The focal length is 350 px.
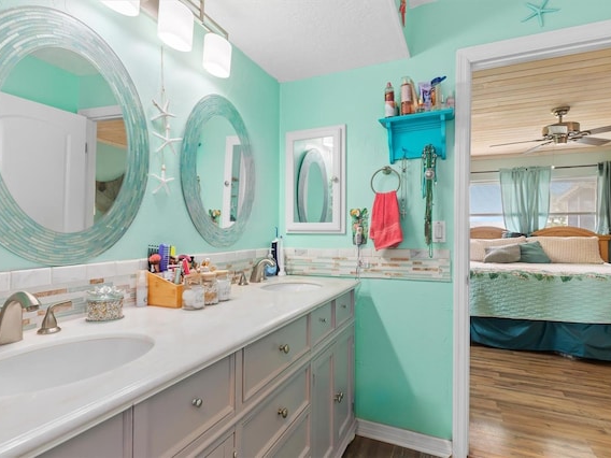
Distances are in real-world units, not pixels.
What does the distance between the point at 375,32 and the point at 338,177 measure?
0.82 meters

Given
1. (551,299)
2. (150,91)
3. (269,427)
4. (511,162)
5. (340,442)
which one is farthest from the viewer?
(511,162)

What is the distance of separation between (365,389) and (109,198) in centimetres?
179

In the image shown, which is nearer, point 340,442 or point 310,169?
point 340,442

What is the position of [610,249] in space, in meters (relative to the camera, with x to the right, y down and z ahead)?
(4.36, 0.30, 5.18)

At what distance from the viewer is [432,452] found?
1.98m

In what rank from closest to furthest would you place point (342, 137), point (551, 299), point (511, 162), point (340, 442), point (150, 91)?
point (150, 91) < point (340, 442) < point (342, 137) < point (551, 299) < point (511, 162)

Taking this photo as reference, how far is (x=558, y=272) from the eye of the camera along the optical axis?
365cm

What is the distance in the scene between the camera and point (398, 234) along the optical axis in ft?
6.63

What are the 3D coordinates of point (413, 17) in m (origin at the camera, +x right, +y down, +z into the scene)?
(0.62, -1.22, 2.06)

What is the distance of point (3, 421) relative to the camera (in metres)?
0.52

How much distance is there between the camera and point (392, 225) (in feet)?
6.73

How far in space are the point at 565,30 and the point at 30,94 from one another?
2.26m

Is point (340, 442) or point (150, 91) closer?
point (150, 91)

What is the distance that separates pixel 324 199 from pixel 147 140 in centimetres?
119

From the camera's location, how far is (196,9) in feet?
5.07

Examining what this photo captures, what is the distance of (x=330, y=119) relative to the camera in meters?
2.28

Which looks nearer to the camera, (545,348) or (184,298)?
(184,298)

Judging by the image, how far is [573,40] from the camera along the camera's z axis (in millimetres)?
1725

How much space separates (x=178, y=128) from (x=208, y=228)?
49 cm

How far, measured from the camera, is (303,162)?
93.6 inches

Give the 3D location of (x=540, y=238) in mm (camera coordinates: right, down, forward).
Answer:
(3137, 121, 4812)

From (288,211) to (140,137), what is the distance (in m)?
1.18
